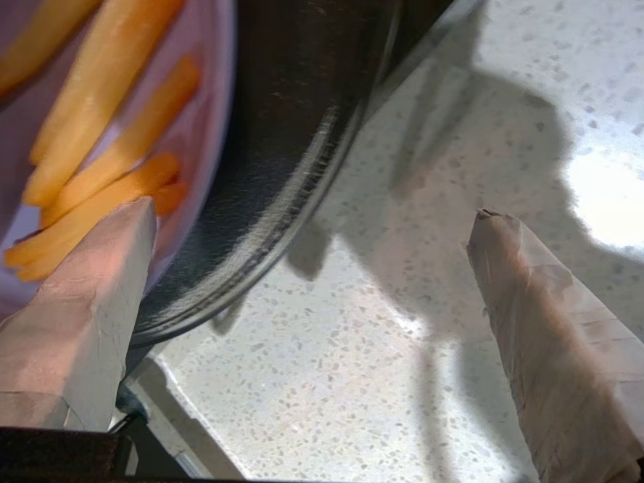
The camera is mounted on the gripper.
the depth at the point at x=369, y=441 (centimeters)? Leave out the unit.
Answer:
22.7
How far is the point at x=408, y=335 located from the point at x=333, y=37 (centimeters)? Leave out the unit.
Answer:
13.3
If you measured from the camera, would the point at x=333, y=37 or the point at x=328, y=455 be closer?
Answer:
point at x=333, y=37
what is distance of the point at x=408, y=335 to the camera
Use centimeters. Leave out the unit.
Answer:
20.7
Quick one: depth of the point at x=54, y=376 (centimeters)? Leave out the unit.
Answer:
6.7
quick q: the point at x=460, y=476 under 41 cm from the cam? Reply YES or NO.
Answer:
YES
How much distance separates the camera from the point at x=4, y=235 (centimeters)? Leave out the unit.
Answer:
18.2
